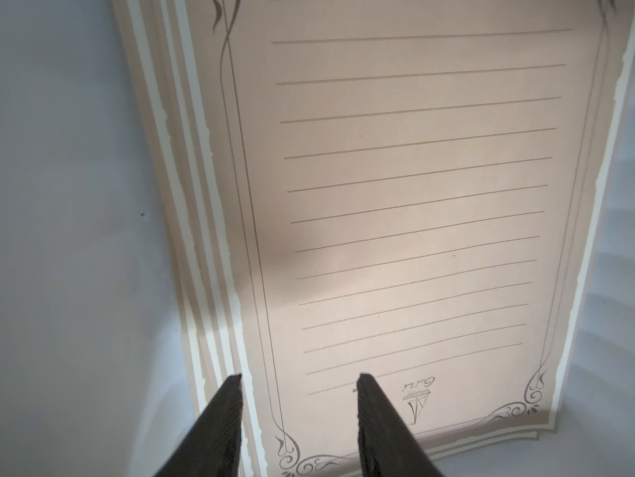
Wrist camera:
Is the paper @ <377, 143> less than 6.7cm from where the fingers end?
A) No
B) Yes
A

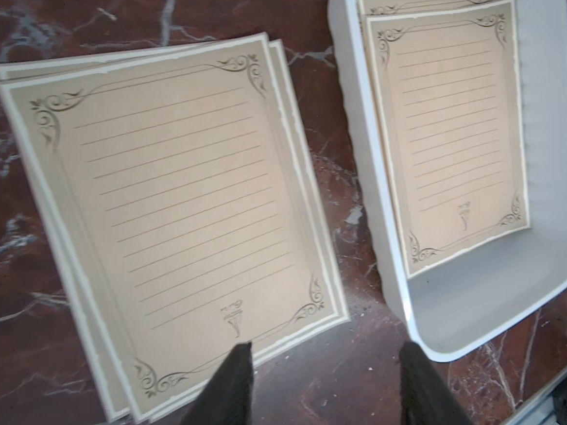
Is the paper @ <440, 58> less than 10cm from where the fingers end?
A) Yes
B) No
B

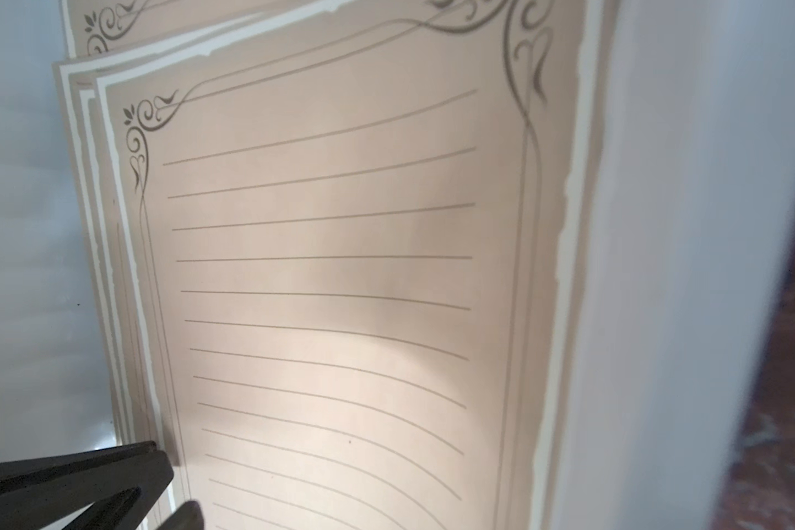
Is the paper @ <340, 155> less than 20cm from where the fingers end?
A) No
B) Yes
B

